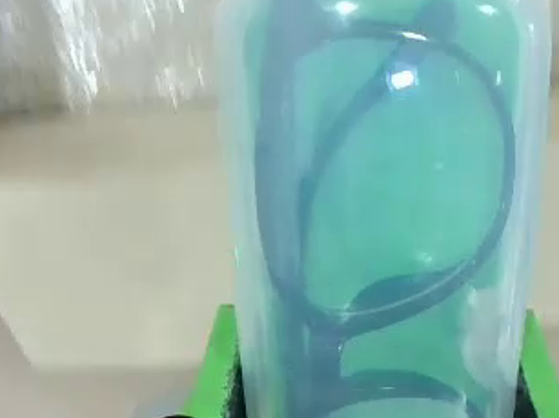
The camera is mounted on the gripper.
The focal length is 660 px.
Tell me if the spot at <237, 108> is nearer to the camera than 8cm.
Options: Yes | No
No
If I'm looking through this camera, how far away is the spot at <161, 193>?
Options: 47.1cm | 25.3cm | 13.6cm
25.3cm
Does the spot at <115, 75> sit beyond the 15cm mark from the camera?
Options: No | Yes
Yes
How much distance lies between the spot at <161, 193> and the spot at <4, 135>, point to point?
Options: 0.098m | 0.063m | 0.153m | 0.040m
0.098m
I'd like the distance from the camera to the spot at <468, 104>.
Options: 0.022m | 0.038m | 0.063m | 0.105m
0.105m
